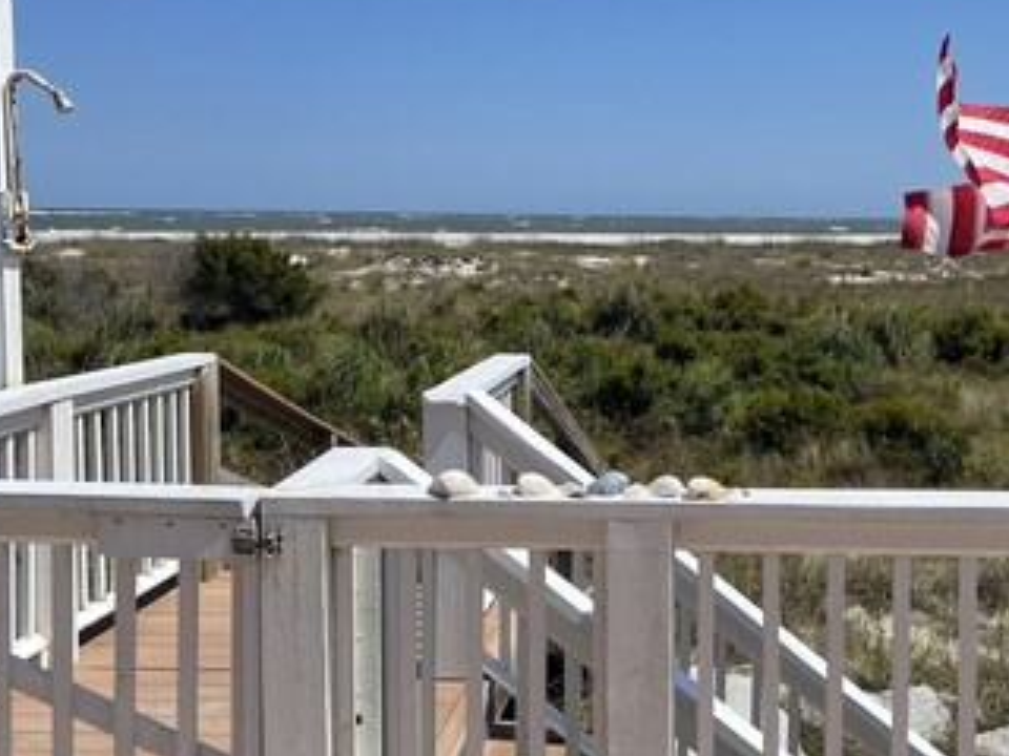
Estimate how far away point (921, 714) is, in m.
6.17
